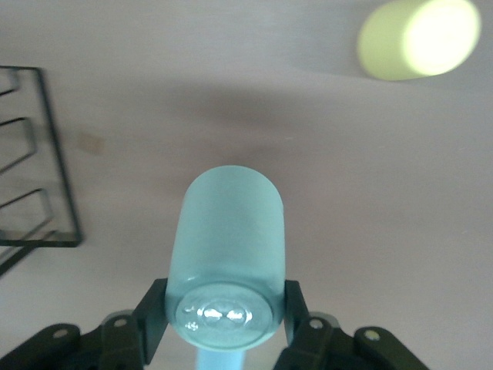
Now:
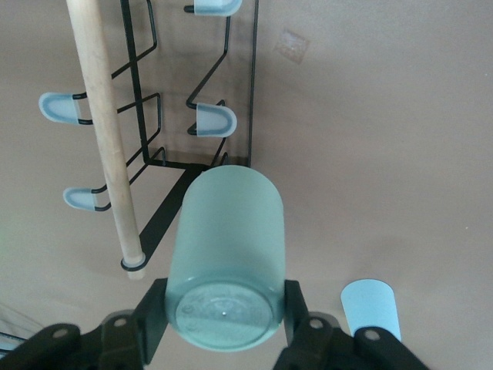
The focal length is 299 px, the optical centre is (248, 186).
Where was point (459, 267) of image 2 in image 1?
hidden
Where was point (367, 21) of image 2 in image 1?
[140, 122]
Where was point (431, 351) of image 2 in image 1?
out of view
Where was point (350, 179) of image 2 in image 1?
[171, 240]
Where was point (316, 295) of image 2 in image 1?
[180, 344]
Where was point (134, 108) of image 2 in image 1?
out of view
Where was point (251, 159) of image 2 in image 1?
[84, 231]
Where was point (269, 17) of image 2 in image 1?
[64, 123]
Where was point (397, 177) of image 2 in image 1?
hidden
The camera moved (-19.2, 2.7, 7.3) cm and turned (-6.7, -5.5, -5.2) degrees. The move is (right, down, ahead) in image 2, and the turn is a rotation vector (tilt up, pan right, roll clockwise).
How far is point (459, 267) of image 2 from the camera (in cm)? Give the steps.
Match in image 1: hidden, so can't triangulate
Estimated depth ≈ 39.7 cm
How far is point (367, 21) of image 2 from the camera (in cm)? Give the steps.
Match in image 1: (140, 122)
Lens distortion: small
Without the rotation = (140, 122) rotated by (6.7, 5.5, 5.2) degrees = (176, 78)
Disparity in x = 176 - 367 = -191 px
Pixels from centre = 176 - 248 = -72 px
Depth = (focal length * move right - pixels from centre * move ahead) / disparity = (299 * (-19.2) - (-72) * 7.3) / (-191) = (-5740.8 - (-525.6)) / (-191) = -5215.2 / (-191) = 27.3 cm
